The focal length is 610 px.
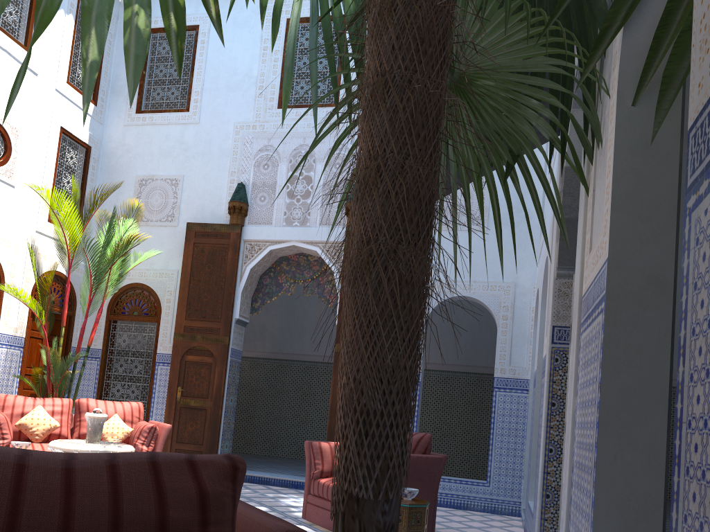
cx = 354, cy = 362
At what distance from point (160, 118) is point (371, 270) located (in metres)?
6.36

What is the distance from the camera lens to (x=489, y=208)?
557 cm

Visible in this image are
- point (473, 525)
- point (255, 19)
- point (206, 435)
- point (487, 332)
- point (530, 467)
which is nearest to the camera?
point (530, 467)

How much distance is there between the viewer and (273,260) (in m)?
6.25

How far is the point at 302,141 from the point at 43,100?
247 cm

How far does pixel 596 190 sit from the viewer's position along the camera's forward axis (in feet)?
5.97

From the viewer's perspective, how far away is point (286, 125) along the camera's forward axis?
6.12 meters

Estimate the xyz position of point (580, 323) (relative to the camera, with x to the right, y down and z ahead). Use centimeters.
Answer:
(72, -12, 193)

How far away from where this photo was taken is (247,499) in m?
4.89

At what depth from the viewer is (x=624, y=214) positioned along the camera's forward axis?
148 centimetres

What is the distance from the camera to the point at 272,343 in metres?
8.37

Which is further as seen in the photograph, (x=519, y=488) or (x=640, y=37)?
(x=519, y=488)

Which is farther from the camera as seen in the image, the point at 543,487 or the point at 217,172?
the point at 217,172

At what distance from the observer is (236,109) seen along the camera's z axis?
628 centimetres

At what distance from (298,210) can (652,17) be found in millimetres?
4761

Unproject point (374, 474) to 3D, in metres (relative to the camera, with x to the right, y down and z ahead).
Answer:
(0.03, 0.18, 0.96)

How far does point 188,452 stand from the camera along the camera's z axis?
591 cm

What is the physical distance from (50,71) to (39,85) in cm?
23

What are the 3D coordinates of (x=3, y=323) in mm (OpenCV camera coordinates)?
(-3167, -349, 5467)

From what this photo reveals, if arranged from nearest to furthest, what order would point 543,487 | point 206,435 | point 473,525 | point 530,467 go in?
1. point 543,487
2. point 530,467
3. point 473,525
4. point 206,435

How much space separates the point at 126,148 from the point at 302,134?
1995mm

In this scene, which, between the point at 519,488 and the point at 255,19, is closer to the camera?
the point at 519,488

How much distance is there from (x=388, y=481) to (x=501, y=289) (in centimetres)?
472
